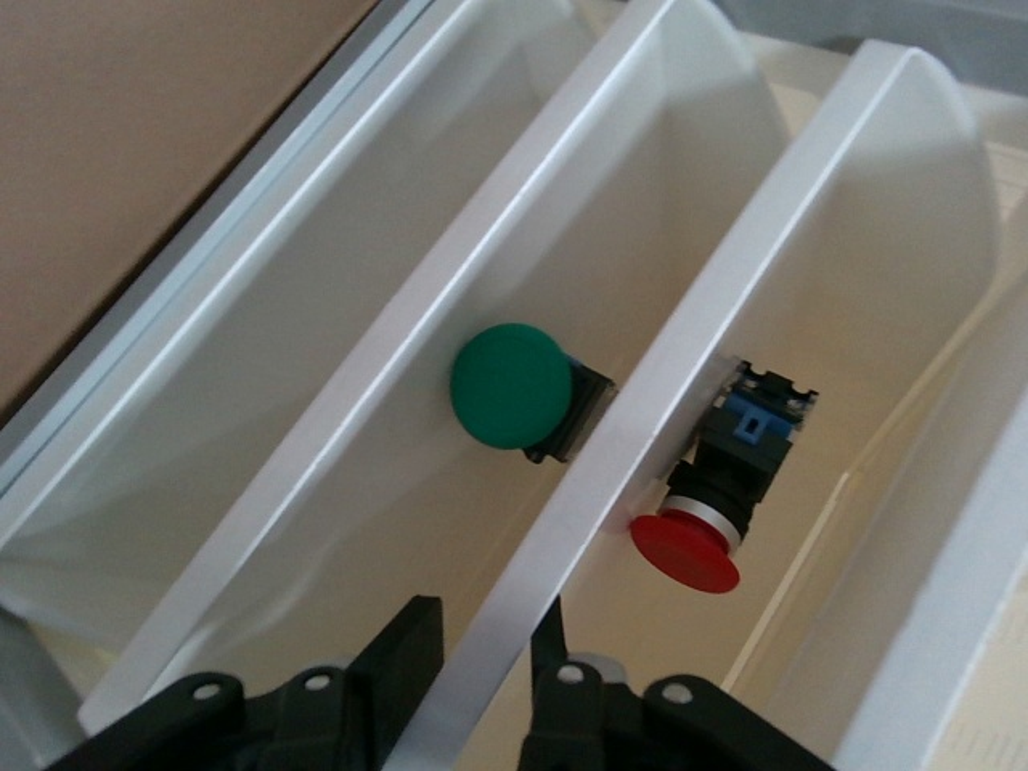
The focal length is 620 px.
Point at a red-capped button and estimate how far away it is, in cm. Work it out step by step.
Pixel: (688, 551)
Endpoints: (640, 516), (737, 585)
Apparent size = sqrt((737 - 640)**2 + (585 - 516)**2) = 119 px
Real size ~ 3.7 cm
Depth = focal length * real size / apparent size = 620 * 3.7 / 119 = 19.3 cm
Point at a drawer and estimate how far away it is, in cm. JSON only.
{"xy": [636, 412], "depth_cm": 13.0}
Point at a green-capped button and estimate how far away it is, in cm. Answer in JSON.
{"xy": [509, 383], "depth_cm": 18.2}
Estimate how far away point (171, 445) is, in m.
0.190
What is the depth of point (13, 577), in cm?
17.3
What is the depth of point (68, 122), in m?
0.156
